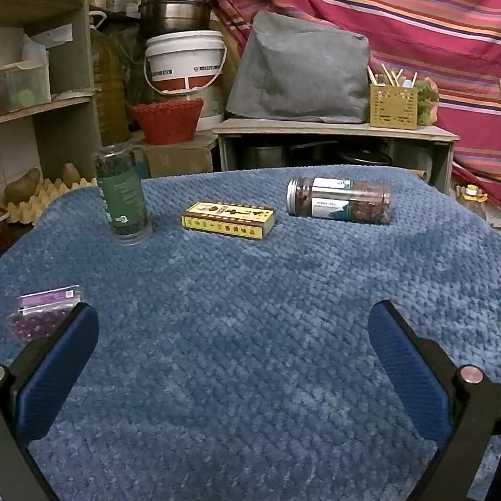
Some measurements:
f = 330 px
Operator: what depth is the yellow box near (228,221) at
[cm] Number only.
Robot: 43.8
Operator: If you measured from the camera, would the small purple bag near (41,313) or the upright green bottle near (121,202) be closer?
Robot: small purple bag
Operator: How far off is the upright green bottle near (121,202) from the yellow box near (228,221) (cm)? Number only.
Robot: 14.3
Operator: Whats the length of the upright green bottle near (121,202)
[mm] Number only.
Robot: 127
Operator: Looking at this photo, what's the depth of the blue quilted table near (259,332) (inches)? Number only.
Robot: 10.6
